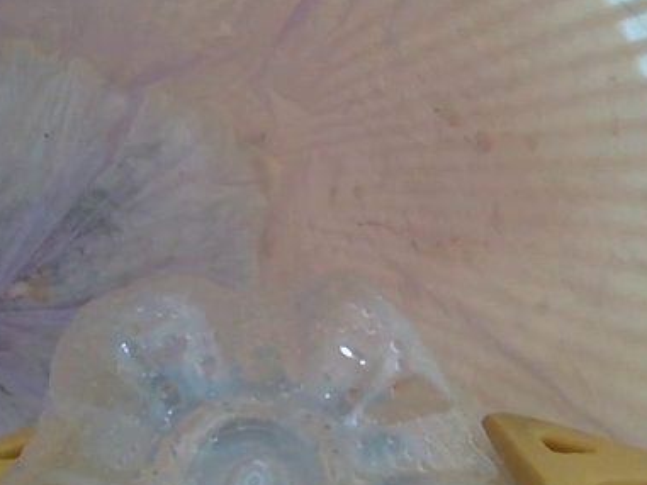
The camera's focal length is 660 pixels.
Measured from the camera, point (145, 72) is 10.0 in away.
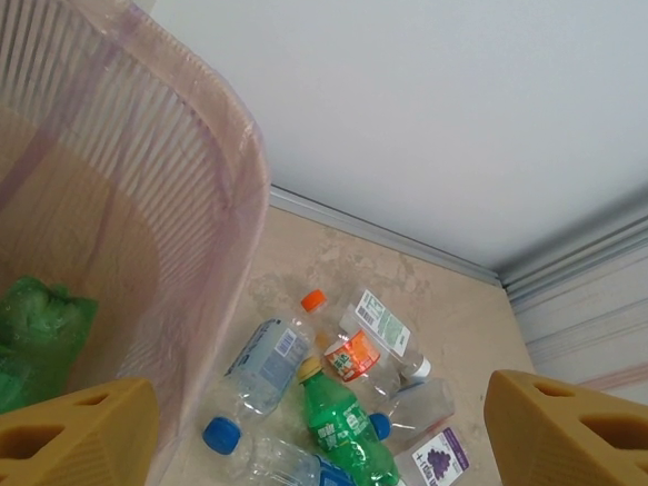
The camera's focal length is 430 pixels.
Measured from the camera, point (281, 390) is 17.4 in away.
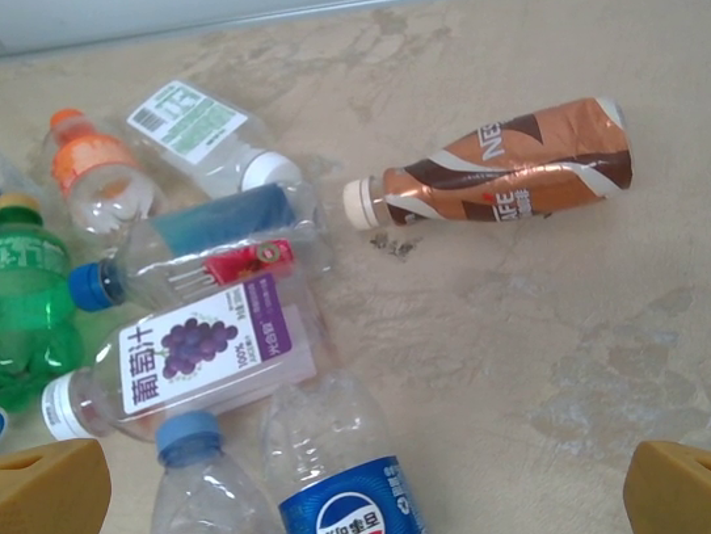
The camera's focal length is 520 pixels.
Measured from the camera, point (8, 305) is 12.0 in away.
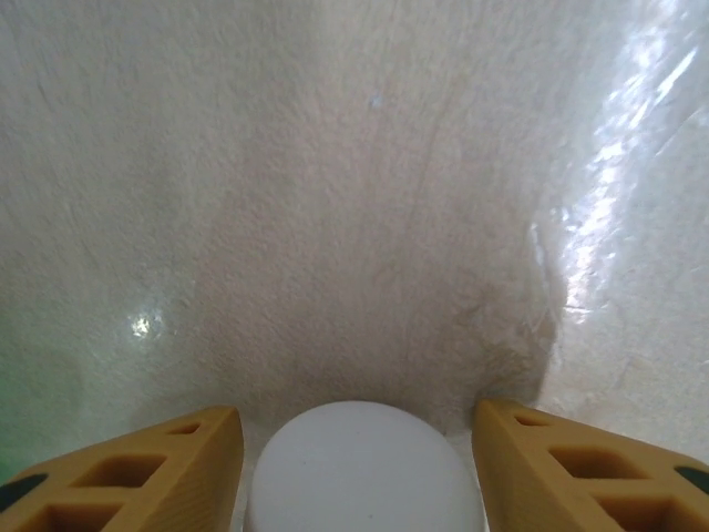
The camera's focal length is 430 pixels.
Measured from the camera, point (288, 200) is 2.9 in away.
